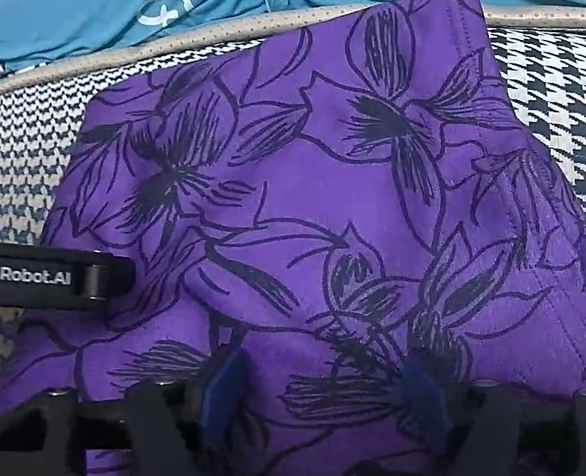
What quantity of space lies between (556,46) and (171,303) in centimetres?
31.4

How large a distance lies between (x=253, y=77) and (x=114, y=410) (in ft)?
0.62

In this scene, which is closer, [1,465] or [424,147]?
[1,465]

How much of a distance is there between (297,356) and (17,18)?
63.2 cm

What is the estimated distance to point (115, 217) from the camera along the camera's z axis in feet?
0.72

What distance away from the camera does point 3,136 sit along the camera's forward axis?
0.45 m

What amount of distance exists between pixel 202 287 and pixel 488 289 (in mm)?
106

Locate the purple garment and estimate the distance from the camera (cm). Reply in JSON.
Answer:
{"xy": [318, 196], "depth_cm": 19.9}

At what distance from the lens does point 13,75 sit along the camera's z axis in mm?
555

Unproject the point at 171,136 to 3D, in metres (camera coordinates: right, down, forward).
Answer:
(-0.061, -0.051, 0.234)

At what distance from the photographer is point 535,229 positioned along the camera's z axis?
16.9 centimetres

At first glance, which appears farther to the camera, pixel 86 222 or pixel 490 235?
pixel 86 222

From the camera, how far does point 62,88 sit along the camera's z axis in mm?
483

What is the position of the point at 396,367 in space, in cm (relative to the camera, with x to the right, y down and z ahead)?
(3.4, 4.3, 15.5)

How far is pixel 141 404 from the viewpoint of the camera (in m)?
0.09

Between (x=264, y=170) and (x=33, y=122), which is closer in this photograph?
(x=264, y=170)

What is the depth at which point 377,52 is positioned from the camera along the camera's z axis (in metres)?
0.23

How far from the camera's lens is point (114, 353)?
17.5 cm
